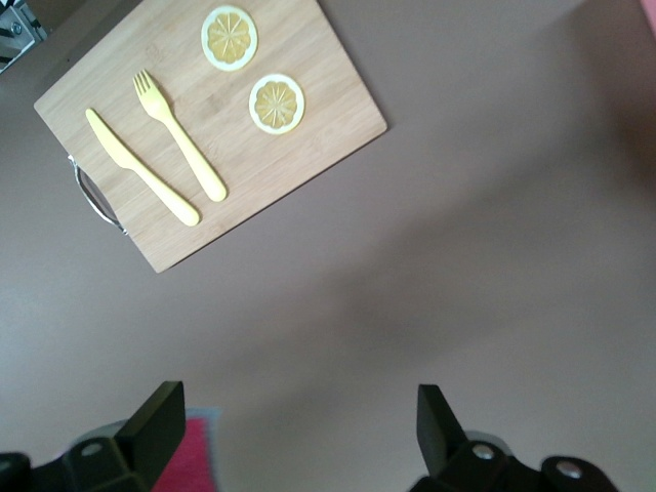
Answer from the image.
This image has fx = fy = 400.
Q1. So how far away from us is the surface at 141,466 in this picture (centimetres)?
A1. 11.8 cm

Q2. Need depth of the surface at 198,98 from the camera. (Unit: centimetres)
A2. 42.5 cm

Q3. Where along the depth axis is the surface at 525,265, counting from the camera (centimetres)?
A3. 43.9 cm

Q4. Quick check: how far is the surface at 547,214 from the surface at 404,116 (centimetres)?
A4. 18.5 cm

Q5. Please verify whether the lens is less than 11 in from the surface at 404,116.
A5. nope

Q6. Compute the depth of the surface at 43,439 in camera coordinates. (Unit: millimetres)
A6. 641 mm

